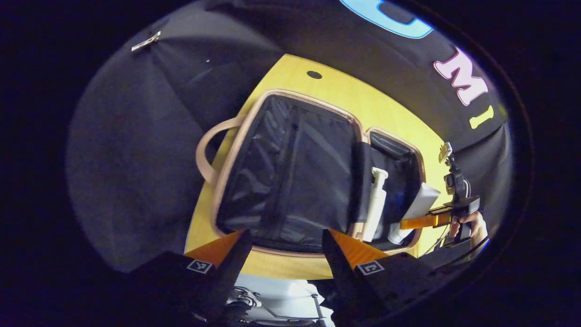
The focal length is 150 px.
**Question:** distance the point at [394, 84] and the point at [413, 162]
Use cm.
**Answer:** about 35.0 cm

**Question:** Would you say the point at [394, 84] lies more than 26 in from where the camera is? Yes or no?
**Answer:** no

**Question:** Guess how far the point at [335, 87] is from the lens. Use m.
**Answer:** about 0.439 m

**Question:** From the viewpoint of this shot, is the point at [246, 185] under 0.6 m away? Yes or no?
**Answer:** yes

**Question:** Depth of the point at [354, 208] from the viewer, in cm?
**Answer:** about 26.3 cm

